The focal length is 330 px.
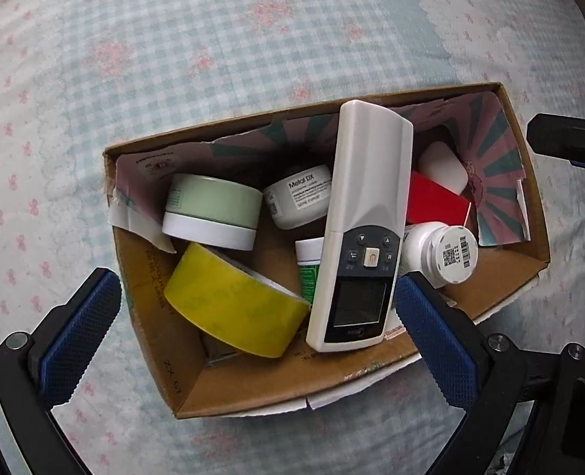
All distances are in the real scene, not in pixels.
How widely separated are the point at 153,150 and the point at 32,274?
7.82 inches

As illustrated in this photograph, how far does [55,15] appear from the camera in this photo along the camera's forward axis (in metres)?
0.239

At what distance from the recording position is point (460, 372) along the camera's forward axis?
0.079 m

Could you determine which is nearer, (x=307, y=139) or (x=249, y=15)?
(x=307, y=139)

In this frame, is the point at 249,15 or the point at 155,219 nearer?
the point at 155,219

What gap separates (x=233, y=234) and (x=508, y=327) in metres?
0.349

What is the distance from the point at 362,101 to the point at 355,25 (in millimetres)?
192

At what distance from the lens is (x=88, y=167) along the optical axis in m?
0.252

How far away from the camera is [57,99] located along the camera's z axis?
245mm

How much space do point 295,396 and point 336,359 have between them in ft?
0.138

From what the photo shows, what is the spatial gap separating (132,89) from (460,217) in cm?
33.0

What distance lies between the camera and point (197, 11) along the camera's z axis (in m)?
0.271

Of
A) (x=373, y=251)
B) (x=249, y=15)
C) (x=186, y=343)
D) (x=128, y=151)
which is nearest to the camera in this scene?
(x=128, y=151)

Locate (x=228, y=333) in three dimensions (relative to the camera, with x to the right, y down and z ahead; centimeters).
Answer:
(-3.8, 6.0, 19.2)

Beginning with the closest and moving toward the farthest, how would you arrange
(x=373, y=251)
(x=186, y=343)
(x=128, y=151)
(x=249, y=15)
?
(x=128, y=151), (x=373, y=251), (x=186, y=343), (x=249, y=15)

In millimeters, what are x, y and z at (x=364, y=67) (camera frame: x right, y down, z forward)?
(79, -174, 302)

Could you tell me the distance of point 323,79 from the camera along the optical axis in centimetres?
29.3

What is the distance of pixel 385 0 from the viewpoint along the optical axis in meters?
0.311

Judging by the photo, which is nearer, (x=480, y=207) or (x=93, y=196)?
(x=93, y=196)

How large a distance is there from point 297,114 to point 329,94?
12.4 centimetres

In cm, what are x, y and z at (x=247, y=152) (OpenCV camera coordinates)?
(-3.2, -6.0, 22.3)

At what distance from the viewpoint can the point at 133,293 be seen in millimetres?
174

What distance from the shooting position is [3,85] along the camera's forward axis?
0.229m
